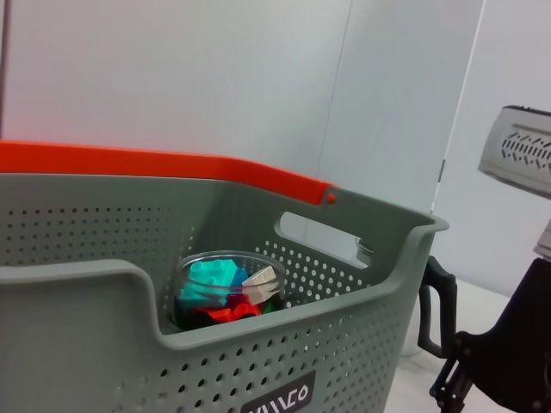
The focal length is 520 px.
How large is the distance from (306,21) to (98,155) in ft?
0.957

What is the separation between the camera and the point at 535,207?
0.876 m

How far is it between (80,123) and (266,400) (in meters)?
0.287

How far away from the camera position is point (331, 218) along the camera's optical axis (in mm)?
480

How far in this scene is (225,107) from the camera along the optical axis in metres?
0.549

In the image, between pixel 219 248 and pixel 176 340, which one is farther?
pixel 219 248

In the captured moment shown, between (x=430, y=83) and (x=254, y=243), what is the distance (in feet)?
1.547

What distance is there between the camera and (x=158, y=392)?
219mm

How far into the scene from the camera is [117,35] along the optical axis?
17.39 inches

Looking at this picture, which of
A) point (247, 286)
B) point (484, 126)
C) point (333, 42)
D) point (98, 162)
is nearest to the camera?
point (247, 286)

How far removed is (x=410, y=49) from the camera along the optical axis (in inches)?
30.14

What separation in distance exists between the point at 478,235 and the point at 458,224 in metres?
0.039

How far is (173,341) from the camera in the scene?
0.696 ft

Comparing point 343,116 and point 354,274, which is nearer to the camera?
point 354,274

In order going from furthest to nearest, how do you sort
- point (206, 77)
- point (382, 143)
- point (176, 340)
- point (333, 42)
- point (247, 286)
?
point (382, 143), point (333, 42), point (206, 77), point (247, 286), point (176, 340)

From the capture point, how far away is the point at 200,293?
0.331 m

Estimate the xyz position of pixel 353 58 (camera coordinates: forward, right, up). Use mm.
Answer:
(678, 107, 196)

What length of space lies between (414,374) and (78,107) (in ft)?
1.394

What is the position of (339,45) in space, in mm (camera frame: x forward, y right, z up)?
(651, 85, 205)

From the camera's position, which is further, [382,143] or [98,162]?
[382,143]

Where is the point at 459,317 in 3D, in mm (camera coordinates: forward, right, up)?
(759, 271, -155)

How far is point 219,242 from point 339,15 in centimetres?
31.4

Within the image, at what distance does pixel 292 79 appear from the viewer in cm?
60.7
